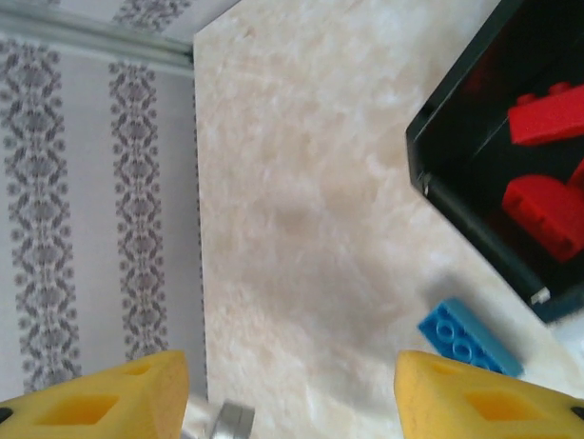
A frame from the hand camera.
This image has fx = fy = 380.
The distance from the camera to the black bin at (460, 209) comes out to 0.227 metres.
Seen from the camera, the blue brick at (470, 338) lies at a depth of 0.252 metres.
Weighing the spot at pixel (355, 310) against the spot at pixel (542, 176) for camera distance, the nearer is the spot at pixel (542, 176).
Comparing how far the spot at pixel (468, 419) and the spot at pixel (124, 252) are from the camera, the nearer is the spot at pixel (468, 419).
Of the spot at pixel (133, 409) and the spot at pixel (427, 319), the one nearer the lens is the spot at pixel (133, 409).
